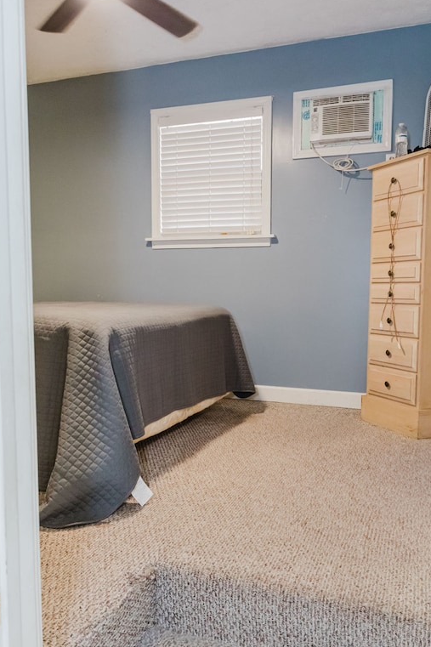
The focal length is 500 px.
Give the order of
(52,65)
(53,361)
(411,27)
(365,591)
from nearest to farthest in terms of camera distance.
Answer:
(365,591)
(53,361)
(411,27)
(52,65)

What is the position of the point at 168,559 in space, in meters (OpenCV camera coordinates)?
(-0.12, 0.61, 1.32)

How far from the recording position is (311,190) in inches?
124

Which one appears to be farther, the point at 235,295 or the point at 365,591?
the point at 235,295

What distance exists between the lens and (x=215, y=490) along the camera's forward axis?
1.78m

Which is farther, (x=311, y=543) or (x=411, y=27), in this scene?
(x=411, y=27)

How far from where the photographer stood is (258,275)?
10.8ft

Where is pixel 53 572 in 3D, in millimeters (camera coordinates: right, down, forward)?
(-398, 615, 1257)

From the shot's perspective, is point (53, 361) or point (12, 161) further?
point (53, 361)

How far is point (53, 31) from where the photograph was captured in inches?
106

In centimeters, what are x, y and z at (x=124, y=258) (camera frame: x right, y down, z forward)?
(-66, -47, 366)

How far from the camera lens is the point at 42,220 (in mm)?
3880

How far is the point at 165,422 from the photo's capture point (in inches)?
86.2

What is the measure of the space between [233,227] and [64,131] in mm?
1515

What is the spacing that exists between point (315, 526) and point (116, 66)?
10.7ft

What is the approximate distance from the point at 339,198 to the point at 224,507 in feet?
6.94

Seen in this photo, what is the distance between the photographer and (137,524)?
1530mm

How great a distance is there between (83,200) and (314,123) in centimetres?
175

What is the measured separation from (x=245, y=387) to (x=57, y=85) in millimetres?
2630

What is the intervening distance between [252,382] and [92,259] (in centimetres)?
153

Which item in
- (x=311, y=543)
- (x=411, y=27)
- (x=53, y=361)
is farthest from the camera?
(x=411, y=27)

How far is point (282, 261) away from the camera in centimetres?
323

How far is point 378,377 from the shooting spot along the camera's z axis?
2673mm
